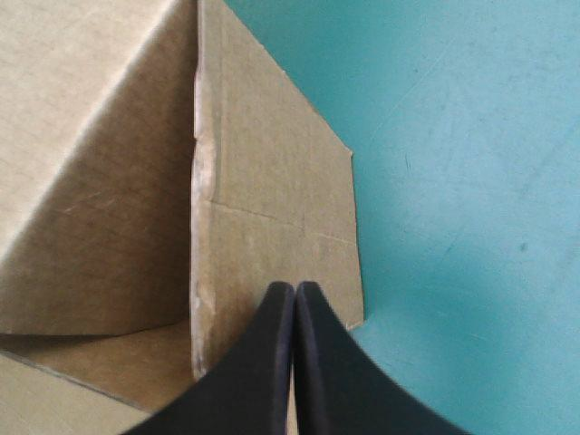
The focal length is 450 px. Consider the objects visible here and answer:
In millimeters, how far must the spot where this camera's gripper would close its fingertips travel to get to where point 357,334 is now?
151

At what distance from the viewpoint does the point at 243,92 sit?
134mm

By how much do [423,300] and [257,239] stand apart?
15.2 centimetres

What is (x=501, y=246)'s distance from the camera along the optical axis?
0.788 feet

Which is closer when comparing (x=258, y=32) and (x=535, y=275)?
(x=535, y=275)

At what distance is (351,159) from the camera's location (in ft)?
0.893

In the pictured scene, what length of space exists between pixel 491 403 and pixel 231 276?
0.189 meters

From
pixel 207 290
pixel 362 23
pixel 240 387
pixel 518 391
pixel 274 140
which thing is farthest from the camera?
pixel 362 23

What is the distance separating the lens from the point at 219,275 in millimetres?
109

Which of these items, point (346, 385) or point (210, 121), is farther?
point (210, 121)

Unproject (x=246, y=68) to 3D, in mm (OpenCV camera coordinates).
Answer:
(-13, -40, 138)

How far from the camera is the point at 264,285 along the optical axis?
132 millimetres

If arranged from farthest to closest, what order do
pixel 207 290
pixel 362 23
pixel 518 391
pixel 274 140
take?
pixel 362 23 → pixel 518 391 → pixel 274 140 → pixel 207 290

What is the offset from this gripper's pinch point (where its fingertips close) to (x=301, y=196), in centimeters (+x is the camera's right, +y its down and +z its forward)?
(0.3, -3.2, 5.3)

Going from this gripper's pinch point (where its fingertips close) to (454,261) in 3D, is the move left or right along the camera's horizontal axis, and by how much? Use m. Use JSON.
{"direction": "right", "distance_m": 0.090}

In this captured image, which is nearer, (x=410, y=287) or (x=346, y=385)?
(x=346, y=385)

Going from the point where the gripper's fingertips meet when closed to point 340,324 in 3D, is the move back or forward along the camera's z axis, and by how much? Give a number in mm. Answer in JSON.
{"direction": "back", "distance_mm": 27}

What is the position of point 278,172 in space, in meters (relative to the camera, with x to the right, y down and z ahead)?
(-0.004, -0.008, 0.153)

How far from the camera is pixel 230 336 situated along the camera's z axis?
110 mm

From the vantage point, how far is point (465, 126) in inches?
9.99

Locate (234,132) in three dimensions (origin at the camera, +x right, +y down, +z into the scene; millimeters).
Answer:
(-15, -18, 125)

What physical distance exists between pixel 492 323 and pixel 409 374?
53 millimetres

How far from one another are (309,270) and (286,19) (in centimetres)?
19.6

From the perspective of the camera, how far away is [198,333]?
10.2cm

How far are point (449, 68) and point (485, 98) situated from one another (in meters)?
0.027

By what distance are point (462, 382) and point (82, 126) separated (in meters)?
0.225

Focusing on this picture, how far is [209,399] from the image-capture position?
6.8cm
